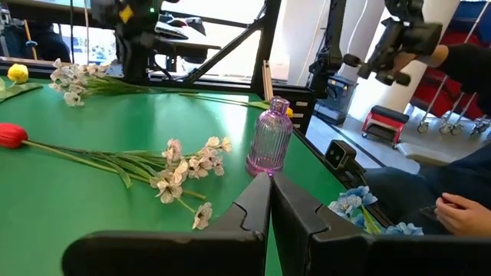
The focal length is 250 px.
Told to pick the object farther left in the photo, which should the robot choose: the red flower at (12, 133) or the blossom at (205, 211)?
the red flower
If you trim the photo inward from its left edge, which gets cut off first, the blossom at (205, 211) or the red flower at (12, 133)?
the red flower
